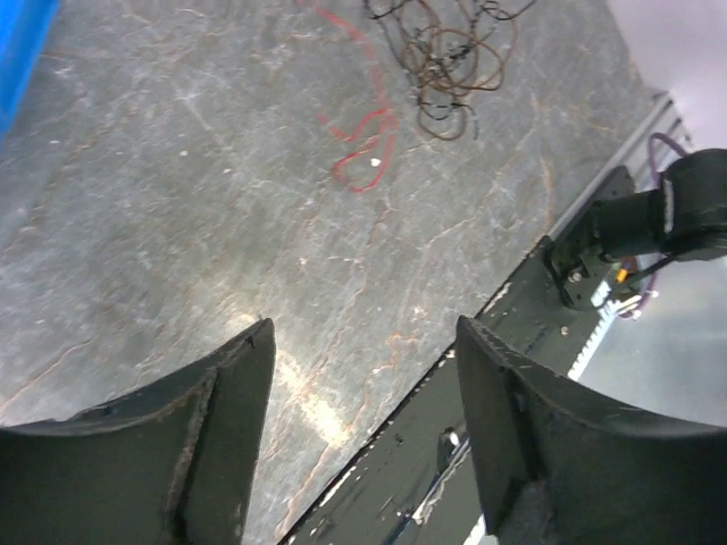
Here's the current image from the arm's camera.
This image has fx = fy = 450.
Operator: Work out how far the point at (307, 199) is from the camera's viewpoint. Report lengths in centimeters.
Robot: approx. 30.0 centimeters
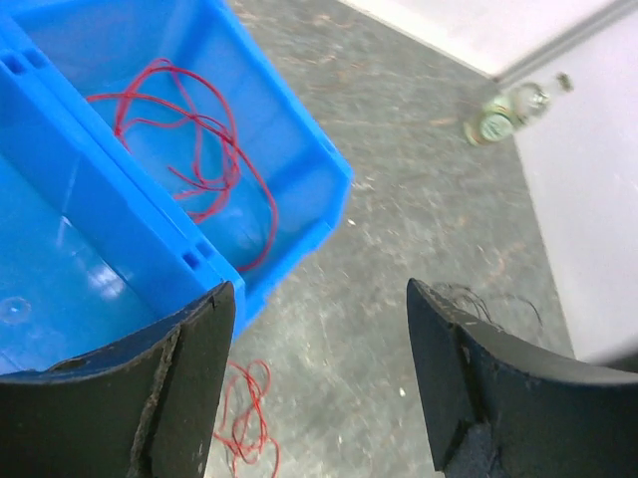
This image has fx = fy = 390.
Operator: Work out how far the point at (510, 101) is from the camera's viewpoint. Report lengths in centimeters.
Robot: approx. 62.3 centimeters
